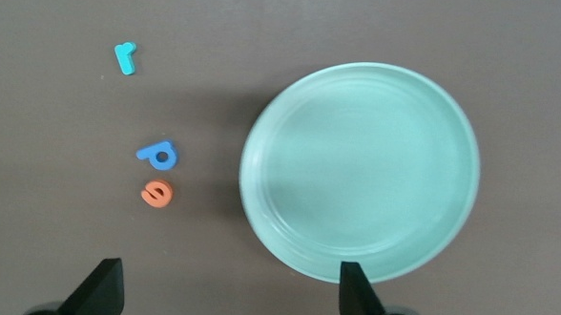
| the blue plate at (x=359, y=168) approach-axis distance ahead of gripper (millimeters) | 169 |
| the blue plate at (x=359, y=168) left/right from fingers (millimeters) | right: 102 |
